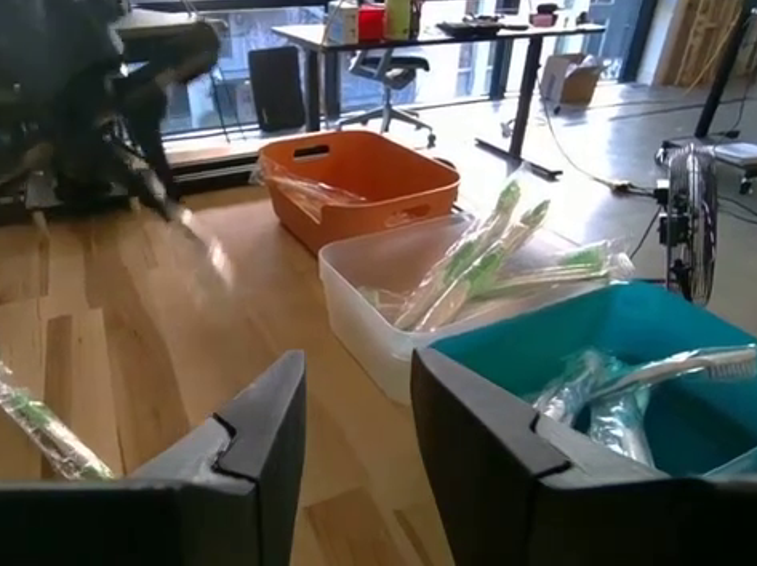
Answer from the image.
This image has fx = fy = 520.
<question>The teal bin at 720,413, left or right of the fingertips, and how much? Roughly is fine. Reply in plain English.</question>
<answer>232 millimetres right, more or less.</answer>
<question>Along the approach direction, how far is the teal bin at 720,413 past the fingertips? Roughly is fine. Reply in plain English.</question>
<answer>165 millimetres or so.</answer>
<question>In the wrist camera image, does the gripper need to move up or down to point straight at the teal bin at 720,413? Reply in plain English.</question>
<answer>Looks like down.</answer>
